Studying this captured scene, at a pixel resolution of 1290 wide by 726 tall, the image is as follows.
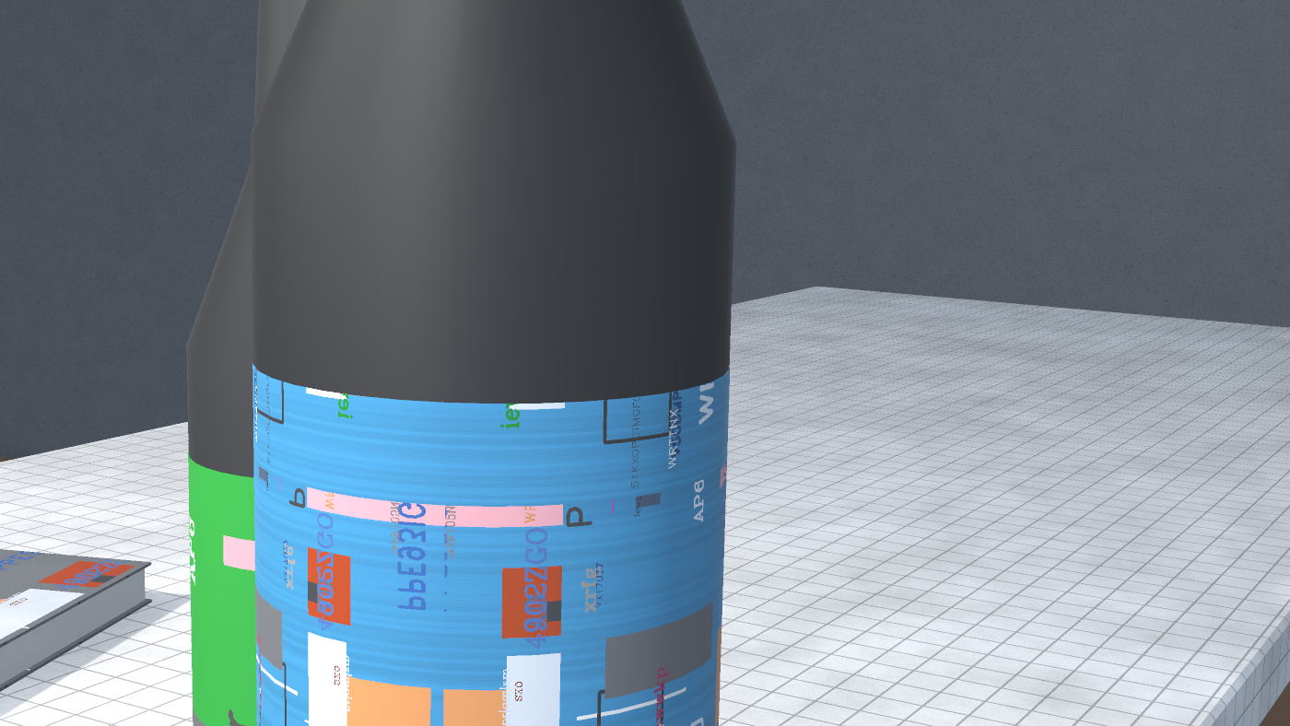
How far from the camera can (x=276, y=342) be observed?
26.4cm

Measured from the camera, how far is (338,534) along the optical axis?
259 mm

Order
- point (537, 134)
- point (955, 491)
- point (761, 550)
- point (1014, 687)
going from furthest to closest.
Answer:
point (955, 491) → point (761, 550) → point (1014, 687) → point (537, 134)

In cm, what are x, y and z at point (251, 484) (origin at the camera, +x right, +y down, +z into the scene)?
(-7.8, 2.4, 35.5)

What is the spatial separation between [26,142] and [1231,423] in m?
3.800

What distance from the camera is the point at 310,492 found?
0.857 feet

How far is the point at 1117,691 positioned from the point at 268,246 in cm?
40.3

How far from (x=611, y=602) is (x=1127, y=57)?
10.913 feet

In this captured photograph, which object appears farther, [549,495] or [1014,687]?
[1014,687]

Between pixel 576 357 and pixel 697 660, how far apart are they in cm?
5.6

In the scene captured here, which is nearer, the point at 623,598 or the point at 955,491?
the point at 623,598

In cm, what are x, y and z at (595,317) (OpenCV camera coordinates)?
(-0.7, -0.6, 25.2)

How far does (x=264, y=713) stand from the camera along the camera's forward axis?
0.279 meters

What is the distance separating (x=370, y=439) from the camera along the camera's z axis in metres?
0.254

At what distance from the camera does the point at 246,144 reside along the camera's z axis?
410.7cm

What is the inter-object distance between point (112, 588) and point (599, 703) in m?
0.411

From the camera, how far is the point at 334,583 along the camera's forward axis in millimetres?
260

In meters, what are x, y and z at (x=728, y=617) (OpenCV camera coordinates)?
(0.031, 0.093, 0.653)

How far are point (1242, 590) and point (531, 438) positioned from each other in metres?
0.525

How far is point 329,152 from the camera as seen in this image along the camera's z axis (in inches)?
9.87

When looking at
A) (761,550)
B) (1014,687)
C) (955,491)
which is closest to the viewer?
(1014,687)

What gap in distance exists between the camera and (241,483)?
0.356 m
